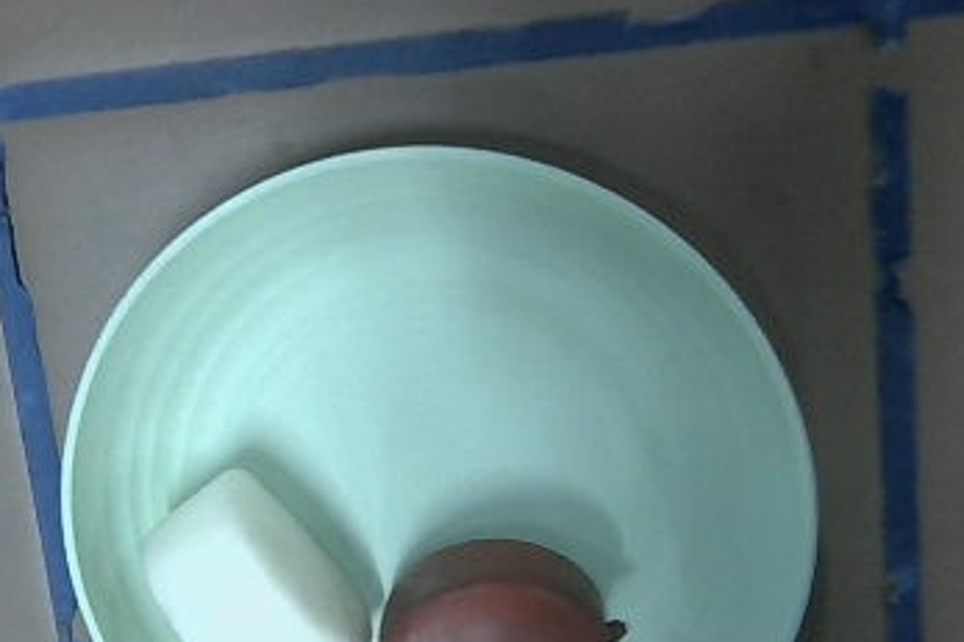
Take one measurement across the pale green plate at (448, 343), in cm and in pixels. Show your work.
Actual size ≈ 19.9 cm
Edges: (65, 503), (815, 503)
Apparent size = 815 - 65 = 750 px
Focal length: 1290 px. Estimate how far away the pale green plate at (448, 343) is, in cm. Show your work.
Distance = focal length * actual size / apparent size = 1290 * 19.9 / 750 = 34.2 cm
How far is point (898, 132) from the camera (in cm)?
33.3
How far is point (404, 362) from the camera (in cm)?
35.5
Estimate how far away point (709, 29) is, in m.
0.331
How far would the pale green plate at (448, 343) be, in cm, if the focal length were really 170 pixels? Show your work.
Distance = focal length * actual size / apparent size = 170 * 19.9 / 750 = 4.5 cm
